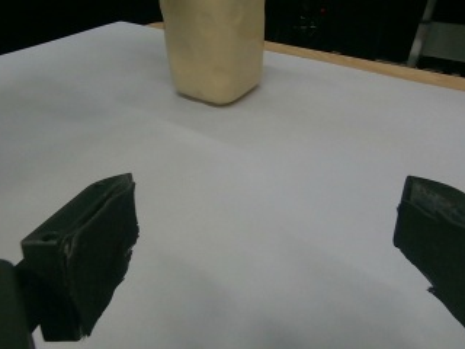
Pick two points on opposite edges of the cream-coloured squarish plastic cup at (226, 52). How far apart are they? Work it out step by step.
True size ~ 9.7 cm
Opposite edges: (167, 52), (262, 52)
Size in pixels = 262 - 167 = 95 px
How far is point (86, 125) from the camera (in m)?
0.309
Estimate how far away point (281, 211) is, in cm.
21.4
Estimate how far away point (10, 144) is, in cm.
28.7
